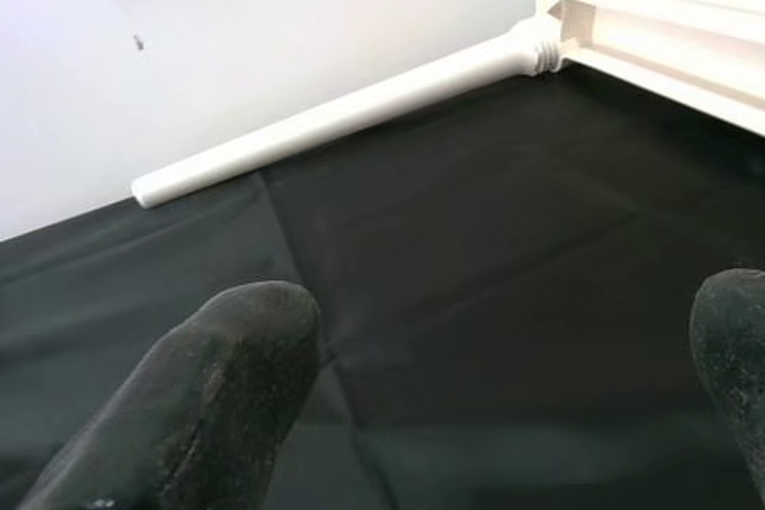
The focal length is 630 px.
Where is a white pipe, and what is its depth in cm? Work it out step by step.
Pixel: (528, 50)
Edges: (133, 183), (559, 38)
Size in the image = √((559 − 133)² + (183 − 38)²) = 450 px
True size ≈ 38.7 cm
Distance = focal length × true size / size in the image = 630 × 38.7 / 450 = 54.2 cm
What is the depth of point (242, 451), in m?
0.072
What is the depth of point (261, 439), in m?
0.078
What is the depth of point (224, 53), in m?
0.566
